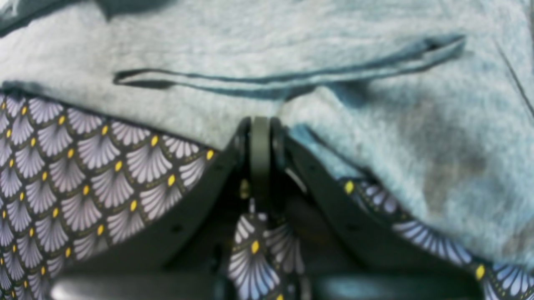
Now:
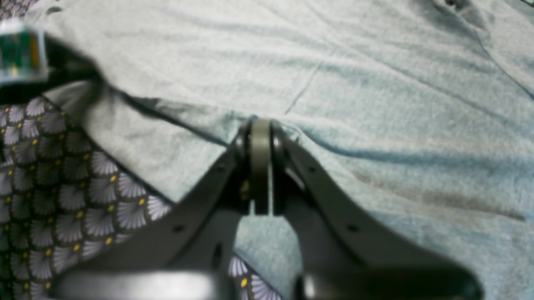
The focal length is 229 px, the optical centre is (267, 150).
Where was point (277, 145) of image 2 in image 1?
on the gripper
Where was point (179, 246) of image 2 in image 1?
on the gripper
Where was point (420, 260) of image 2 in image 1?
on the gripper
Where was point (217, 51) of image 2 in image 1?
out of view
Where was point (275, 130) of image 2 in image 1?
on the gripper
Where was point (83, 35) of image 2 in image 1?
out of view
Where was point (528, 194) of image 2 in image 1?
out of view
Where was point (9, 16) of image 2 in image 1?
out of view
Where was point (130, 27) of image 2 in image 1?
out of view
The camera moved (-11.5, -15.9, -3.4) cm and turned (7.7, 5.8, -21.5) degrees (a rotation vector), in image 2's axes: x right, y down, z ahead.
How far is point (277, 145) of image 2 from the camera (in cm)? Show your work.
Same point in image 1: it moves with the camera, so can't triangulate
Depth ≈ 9.7 cm
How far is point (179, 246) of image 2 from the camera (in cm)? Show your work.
Same point in image 1: it moves with the camera, so can't triangulate
Depth ≈ 5.1 cm
